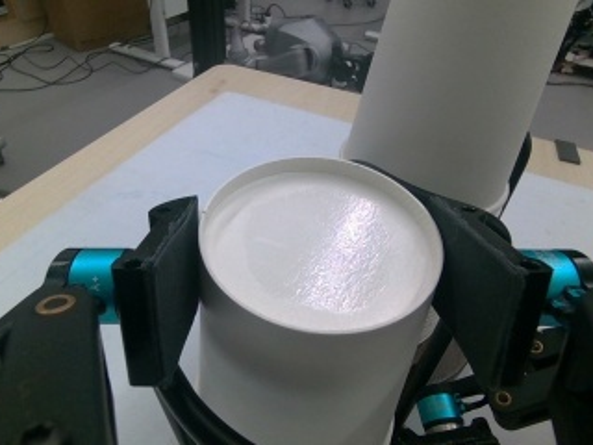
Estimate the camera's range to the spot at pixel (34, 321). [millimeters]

approximately 61 millimetres

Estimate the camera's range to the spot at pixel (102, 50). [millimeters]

approximately 2112 millimetres

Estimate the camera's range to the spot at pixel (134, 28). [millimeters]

approximately 2238 millimetres

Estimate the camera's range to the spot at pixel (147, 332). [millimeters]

approximately 73 millimetres

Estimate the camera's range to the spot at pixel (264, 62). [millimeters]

approximately 1851 millimetres

